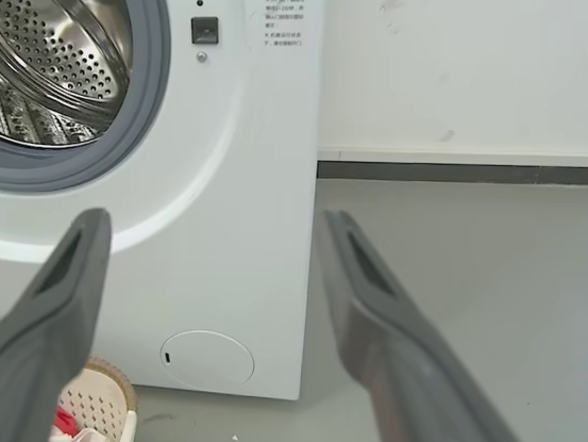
Depth of the surface at x=232, y=65 from the viewer?
43.1cm.
What's the camera depth reading for the surface at x=97, y=185?
50.5cm.
Which has the lower depth value, the surface at x=151, y=238 or the surface at x=433, y=15?
The surface at x=151, y=238.
Is the surface at x=329, y=92 nearer the camera than the surface at x=80, y=313 is? (Y/N)
N.
